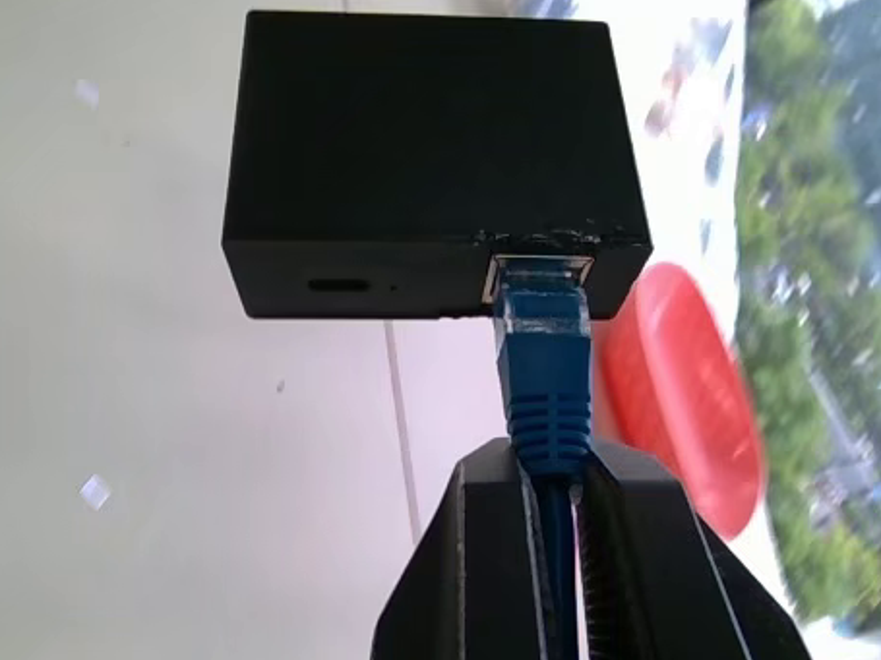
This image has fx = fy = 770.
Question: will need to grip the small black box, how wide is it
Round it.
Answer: roughly 6 centimetres

